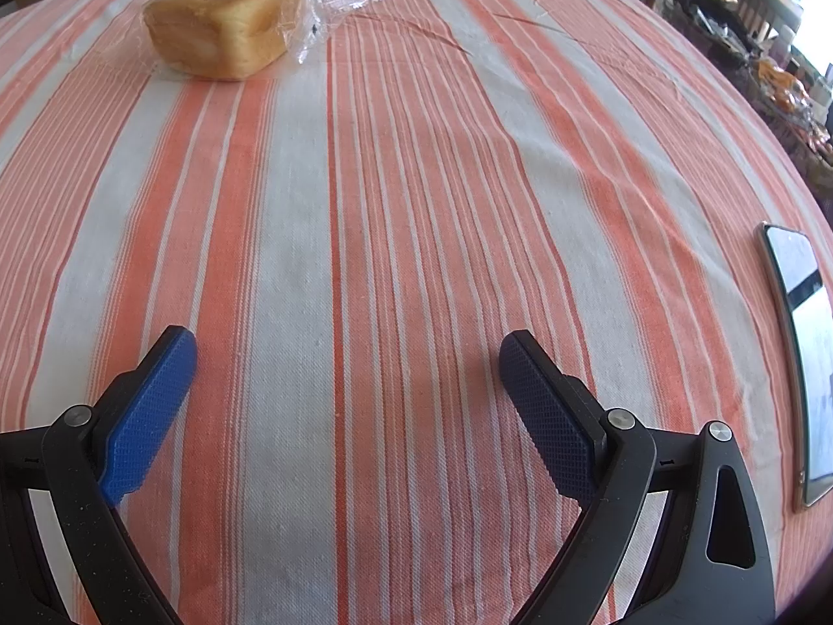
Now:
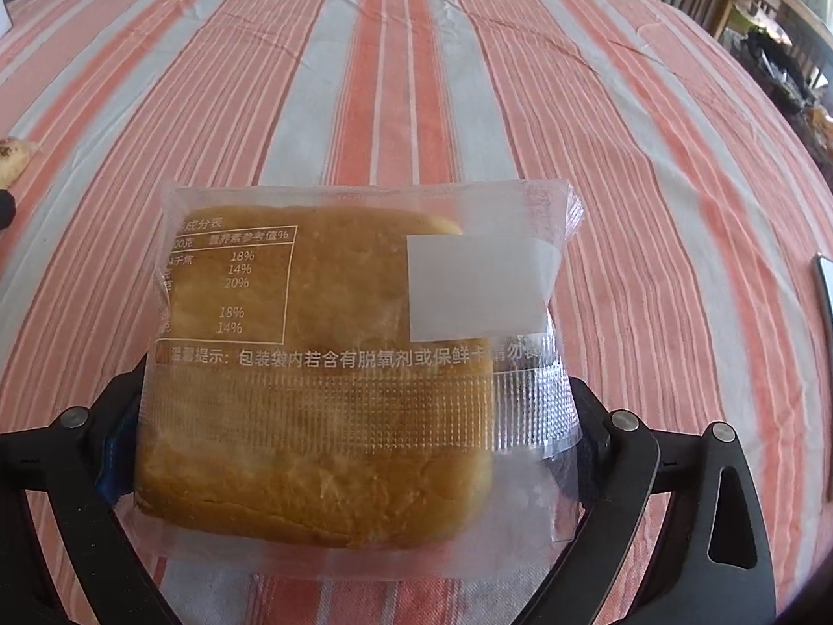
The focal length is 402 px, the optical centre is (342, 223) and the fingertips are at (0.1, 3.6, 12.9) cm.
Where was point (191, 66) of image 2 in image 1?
[53, 114]
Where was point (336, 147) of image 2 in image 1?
[149, 181]
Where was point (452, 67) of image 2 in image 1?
[286, 75]
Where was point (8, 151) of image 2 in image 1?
out of view
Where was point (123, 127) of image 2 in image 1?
out of view
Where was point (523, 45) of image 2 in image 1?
[379, 36]
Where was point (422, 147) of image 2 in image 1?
[228, 170]
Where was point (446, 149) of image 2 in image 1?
[252, 167]
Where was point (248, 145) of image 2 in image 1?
[77, 194]
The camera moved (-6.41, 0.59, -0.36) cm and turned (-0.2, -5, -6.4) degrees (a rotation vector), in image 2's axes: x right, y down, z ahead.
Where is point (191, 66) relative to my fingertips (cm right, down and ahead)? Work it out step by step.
In image 1: (53, 114)
Lens distortion: too large to triangulate
Depth by eye ≈ 21.4 cm
Right of the camera ≈ -9.0 cm
Down from the camera ≈ -9.3 cm
Offset = (right, down, depth) − fingertips = (-9.0, -9.3, 21.4) − (0.1, 3.6, 12.9) = (-9.1, -12.9, 8.5) cm
Between the fingers? no
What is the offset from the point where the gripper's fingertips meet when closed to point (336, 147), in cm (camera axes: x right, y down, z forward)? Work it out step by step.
In image 1: (149, 181)
Lens distortion: too large to triangulate
Depth by eye ≈ 16.6 cm
Right of the camera = (x − centre x) × depth ÷ focal length = (336 − 342) × 16.6 ÷ 402 = -0.2 cm
Down from the camera = (y − centre y) × depth ÷ focal length = (147 − 223) × 16.6 ÷ 402 = -3.1 cm
Offset = (right, down, depth) − fingertips = (-0.2, -3.1, 16.6) − (0.1, 3.6, 12.9) = (-0.3, -6.7, 3.7) cm
Between the fingers? no
